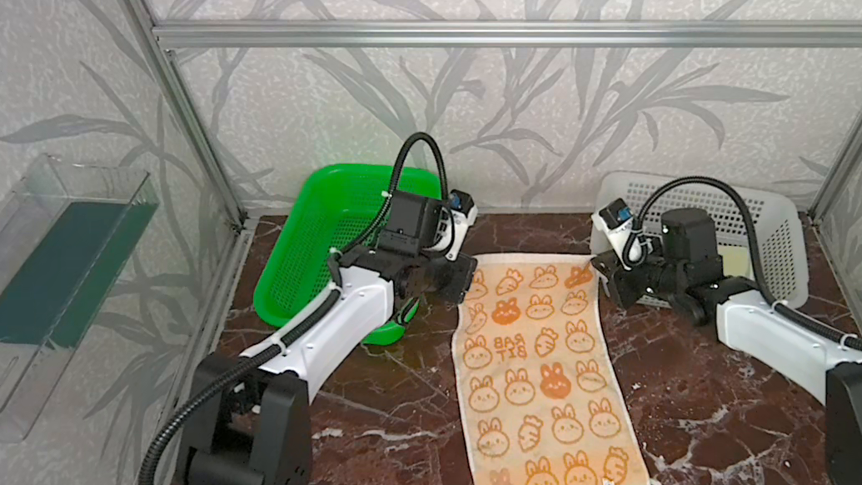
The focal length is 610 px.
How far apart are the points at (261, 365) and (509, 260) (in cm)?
49.6
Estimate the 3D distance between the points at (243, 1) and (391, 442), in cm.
71.3
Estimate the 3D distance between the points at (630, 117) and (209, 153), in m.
0.778
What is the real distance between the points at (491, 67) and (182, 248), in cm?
63.9
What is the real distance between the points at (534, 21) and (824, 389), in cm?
70.8
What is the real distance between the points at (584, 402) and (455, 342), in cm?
23.3
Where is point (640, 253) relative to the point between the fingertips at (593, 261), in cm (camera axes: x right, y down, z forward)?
4.9, -0.9, -10.9
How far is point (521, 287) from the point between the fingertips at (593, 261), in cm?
12.1
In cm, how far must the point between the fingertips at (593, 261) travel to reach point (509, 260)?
13.0
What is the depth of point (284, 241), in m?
1.071
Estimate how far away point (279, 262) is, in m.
1.050
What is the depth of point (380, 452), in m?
0.926
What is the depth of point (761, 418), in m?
0.962
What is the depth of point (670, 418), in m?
0.961
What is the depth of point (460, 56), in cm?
102.3
